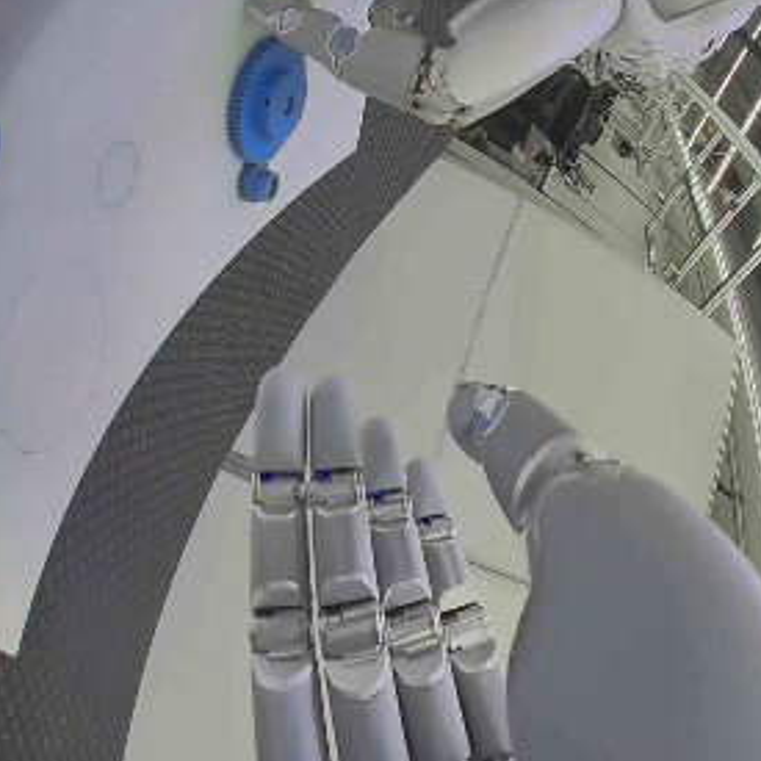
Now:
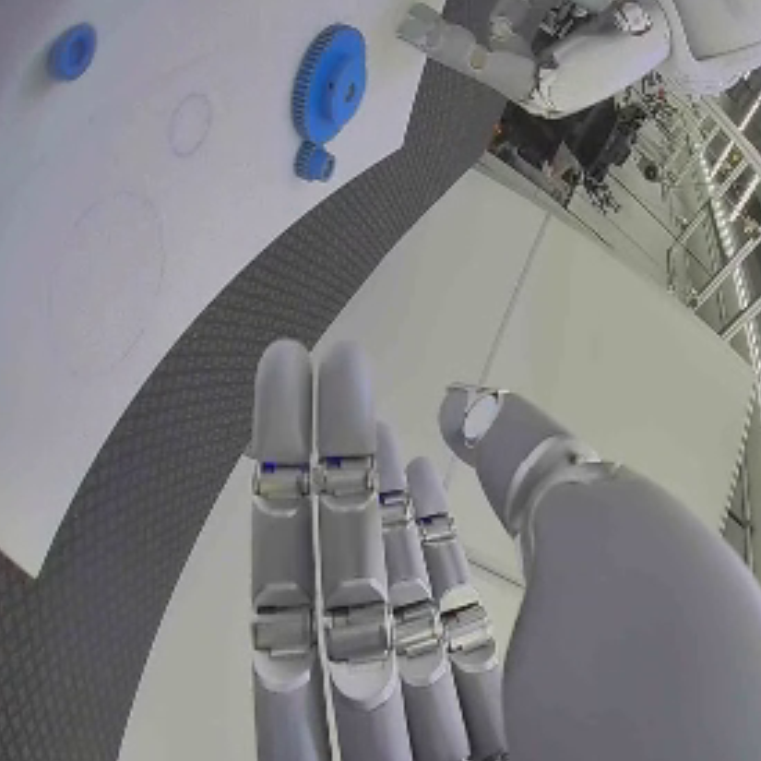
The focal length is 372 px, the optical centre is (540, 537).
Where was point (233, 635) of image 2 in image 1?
[229, 649]
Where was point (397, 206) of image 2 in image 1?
[357, 210]
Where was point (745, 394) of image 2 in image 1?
[729, 366]
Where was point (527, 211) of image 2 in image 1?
[499, 198]
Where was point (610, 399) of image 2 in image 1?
[591, 383]
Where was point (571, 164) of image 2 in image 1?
[543, 146]
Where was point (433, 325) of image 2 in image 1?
[408, 322]
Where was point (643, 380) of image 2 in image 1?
[624, 361]
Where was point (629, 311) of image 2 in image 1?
[607, 292]
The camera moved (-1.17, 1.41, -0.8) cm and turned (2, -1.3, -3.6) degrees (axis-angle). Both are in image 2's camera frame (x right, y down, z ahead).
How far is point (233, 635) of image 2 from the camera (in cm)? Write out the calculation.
Match in image 1: (229, 649)
Lens distortion: too large to triangulate
Depth ≈ 69.7 cm
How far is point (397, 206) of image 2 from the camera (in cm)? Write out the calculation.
Match in image 1: (357, 210)
Lens distortion: too large to triangulate
Depth ≈ 32.8 cm
